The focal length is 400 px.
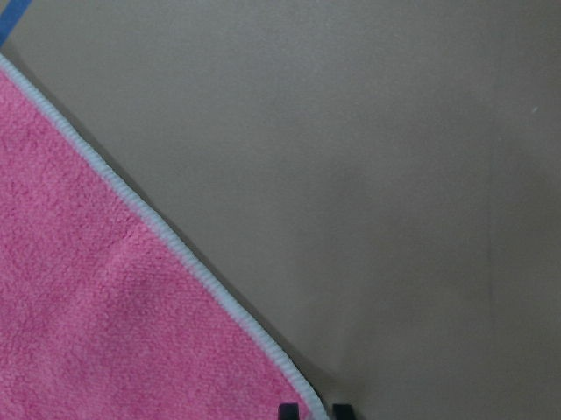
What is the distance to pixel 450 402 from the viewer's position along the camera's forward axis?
152 millimetres

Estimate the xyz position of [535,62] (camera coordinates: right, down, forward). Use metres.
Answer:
(0.091, -0.052, 0.143)

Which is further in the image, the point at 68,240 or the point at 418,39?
the point at 68,240

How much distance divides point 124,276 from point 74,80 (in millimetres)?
94

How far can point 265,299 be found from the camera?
0.168m

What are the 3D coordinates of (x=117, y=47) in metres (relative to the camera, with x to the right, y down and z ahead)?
(-0.073, -0.072, 0.181)

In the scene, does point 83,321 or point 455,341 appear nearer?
point 455,341

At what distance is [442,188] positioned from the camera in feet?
0.496

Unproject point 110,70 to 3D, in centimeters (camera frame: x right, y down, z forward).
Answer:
(-7.6, -6.2, 18.2)

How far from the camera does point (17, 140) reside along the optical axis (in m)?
0.193

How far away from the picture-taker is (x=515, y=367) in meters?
0.147

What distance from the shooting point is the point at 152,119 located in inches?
6.98

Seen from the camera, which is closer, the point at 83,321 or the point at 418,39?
the point at 418,39

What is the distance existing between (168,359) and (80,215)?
0.076m

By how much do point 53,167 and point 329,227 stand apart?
0.429 ft

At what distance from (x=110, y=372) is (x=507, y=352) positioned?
0.538 ft

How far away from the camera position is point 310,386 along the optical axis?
0.161 m

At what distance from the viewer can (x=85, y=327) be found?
0.182m

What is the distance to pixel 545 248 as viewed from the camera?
14.4 centimetres

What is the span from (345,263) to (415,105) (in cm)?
6.6

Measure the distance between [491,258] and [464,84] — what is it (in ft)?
0.213
